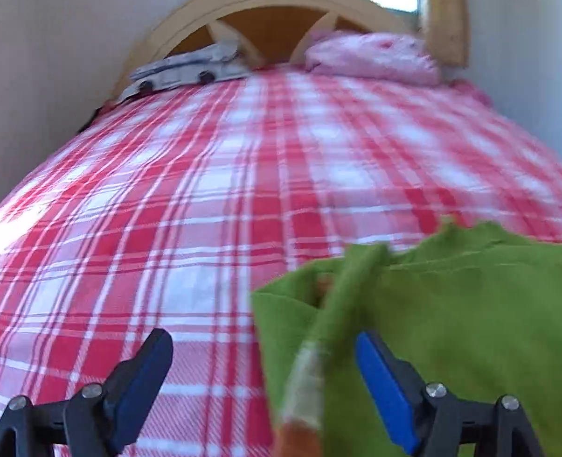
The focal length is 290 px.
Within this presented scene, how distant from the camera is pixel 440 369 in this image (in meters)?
0.132

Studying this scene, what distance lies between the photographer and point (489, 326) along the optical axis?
0.153 metres

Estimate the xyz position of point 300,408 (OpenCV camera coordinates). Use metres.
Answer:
(0.010, 0.084, 0.115)

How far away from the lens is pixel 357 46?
1.007 m

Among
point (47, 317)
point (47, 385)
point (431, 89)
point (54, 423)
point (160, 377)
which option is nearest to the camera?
point (54, 423)

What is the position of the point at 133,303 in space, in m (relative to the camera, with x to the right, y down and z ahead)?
(-0.116, 0.058, 0.198)

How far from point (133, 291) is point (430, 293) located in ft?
0.754

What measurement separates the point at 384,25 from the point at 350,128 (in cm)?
123.4

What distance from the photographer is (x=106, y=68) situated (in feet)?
4.102

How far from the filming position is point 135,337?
17.5 centimetres

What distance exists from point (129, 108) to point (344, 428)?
3.670 ft

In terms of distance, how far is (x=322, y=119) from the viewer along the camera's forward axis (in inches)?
20.82

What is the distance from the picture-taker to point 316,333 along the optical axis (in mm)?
149

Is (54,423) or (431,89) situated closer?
(54,423)

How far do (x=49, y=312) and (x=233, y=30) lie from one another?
1519mm

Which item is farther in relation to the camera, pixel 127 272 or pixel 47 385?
pixel 127 272

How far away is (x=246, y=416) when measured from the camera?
13.5 cm

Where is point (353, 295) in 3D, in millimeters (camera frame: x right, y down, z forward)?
(44, 40, 166)

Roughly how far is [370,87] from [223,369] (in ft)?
3.007

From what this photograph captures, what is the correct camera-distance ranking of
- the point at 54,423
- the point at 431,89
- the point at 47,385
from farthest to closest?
the point at 431,89
the point at 47,385
the point at 54,423

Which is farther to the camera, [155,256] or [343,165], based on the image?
[343,165]

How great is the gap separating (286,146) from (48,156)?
64.66 inches

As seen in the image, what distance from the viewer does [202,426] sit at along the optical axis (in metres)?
0.128
